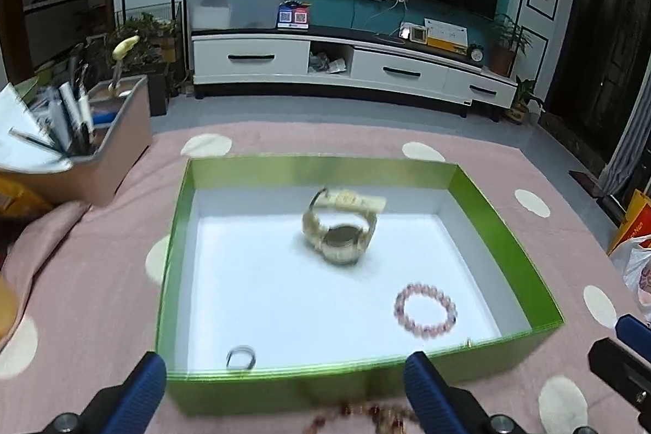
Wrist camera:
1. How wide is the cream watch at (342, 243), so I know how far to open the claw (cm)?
Approx. 6.2 centimeters
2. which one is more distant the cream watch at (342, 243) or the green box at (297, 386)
The cream watch
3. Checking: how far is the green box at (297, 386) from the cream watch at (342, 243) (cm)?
Approx. 15.8 centimeters
